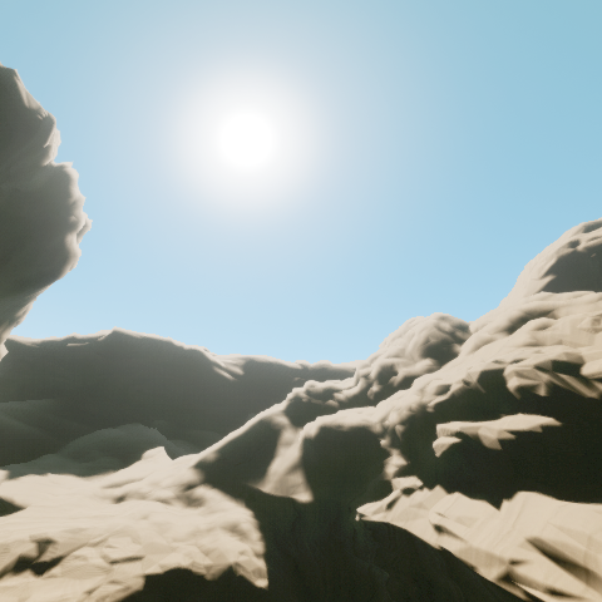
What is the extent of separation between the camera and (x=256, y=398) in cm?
5394

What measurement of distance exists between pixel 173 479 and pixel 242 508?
575 cm

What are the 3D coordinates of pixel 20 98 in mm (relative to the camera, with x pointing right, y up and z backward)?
(-12361, 8767, -18847)

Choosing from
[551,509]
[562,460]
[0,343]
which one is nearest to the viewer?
[551,509]

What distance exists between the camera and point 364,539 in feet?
60.9

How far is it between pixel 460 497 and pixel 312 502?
9.69 m

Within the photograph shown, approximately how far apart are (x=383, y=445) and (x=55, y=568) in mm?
16961

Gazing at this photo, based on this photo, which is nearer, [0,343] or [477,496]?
[477,496]

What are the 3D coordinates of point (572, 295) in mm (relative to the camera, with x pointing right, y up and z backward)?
(15689, 174, -23160)

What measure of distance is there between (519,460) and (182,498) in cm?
1993

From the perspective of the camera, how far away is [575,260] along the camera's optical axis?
203ft

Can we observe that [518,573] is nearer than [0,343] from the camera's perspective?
Yes

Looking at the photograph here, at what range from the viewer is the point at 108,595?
1577 cm

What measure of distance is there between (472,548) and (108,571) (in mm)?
15550

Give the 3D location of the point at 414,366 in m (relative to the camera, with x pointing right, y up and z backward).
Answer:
(8.35, -5.01, -29.04)

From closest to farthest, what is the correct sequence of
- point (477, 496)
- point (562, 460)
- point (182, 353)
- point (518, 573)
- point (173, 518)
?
1. point (518, 573)
2. point (562, 460)
3. point (477, 496)
4. point (173, 518)
5. point (182, 353)

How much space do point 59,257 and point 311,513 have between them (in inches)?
784

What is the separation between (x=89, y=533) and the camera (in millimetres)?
19165

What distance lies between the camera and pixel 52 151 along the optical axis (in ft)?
71.9

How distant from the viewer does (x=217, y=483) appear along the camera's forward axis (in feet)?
86.7

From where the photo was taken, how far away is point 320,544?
813 inches

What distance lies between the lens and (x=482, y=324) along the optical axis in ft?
91.2

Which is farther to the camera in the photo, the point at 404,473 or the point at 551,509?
the point at 404,473
